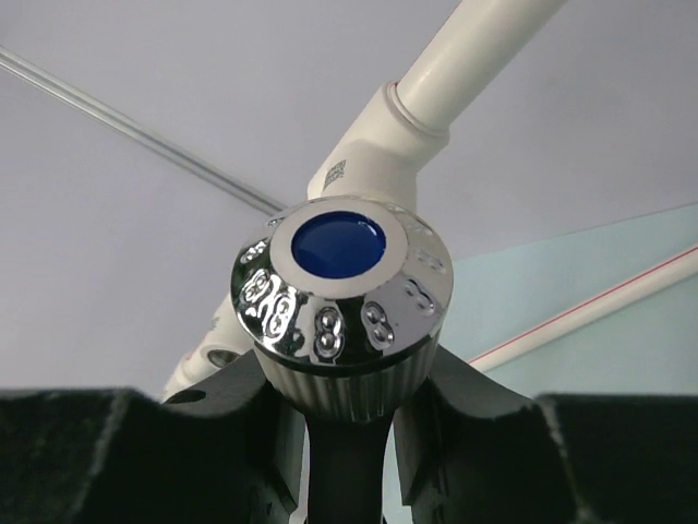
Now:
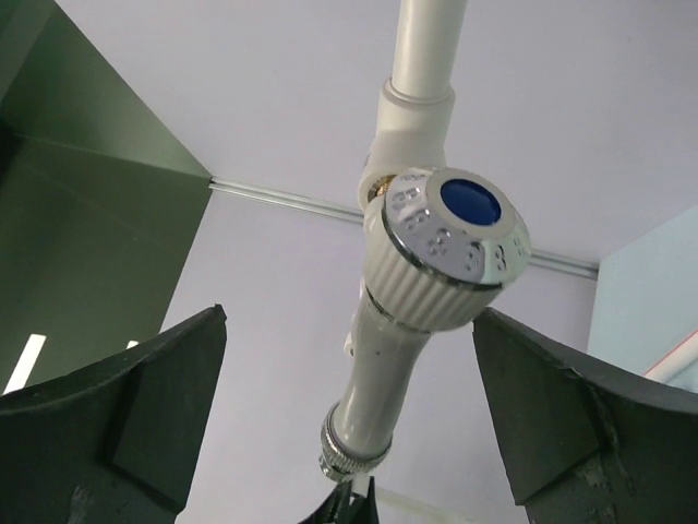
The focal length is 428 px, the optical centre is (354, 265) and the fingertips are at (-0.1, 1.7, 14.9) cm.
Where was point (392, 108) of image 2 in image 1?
[388, 120]
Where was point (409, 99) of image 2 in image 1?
[413, 121]
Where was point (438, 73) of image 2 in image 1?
[459, 107]
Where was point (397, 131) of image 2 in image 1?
[385, 150]
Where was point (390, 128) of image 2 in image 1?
[378, 142]
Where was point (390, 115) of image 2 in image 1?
[383, 126]
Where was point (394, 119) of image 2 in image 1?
[385, 134]
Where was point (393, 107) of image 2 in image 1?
[390, 119]
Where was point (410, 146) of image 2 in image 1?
[395, 178]
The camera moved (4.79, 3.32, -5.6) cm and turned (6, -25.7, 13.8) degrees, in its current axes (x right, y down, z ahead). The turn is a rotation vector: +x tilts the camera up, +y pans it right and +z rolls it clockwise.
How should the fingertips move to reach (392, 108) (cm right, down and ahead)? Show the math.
Match in image 1: (388, 120)
Lens distortion: small
With the camera's turn undone = (388, 120) rotated by (-6, 25.7, -13.8) degrees = (560, 125)
Disparity in x = 560 - 392 = 168 px
Pixels from centre = 560 - 354 = 206 px
Depth = (focal length * move right - pixels from centre * move ahead) / disparity = (428 * 4.79 - 206 * (-5.6)) / 168 = (2050.12 - (-1153.6)) / 168 = 3203.72 / 168 = 19.1 cm
Right of the camera = (x - centre x) * depth / focal length = (392 - 354) * 19.1 / 428 = 1.7 cm
Down from the camera = (y - centre y) * depth / focal length = (108 - 265) * 19.1 / 428 = -7.0 cm
Offset = (right, down, depth) - fingertips = (1.7, -7.0, 19.1) - (-0.1, 1.7, 14.9) = (1.8, -8.7, 4.2) cm
Between the fingers? no
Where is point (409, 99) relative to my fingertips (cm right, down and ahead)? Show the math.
Match in image 1: (413, 121)
Lens distortion: small
With the camera's turn undone = (413, 121) rotated by (-6, 25.7, -13.8) degrees = (590, 115)
Disparity in x = 590 - 409 = 181 px
Pixels from centre = 590 - 354 = 236 px
Depth = (focal length * move right - pixels from centre * move ahead) / disparity = (428 * 4.79 - 236 * (-5.6)) / 181 = (2050.12 - (-1321.6)) / 181 = 3371.72 / 181 = 18.6 cm
Right of the camera = (x - centre x) * depth / focal length = (409 - 354) * 18.6 / 428 = 2.4 cm
Down from the camera = (y - centre y) * depth / focal length = (99 - 265) * 18.6 / 428 = -7.2 cm
Offset = (right, down, depth) - fingertips = (2.4, -7.2, 18.6) - (-0.1, 1.7, 14.9) = (2.5, -8.9, 3.7) cm
Between the fingers? no
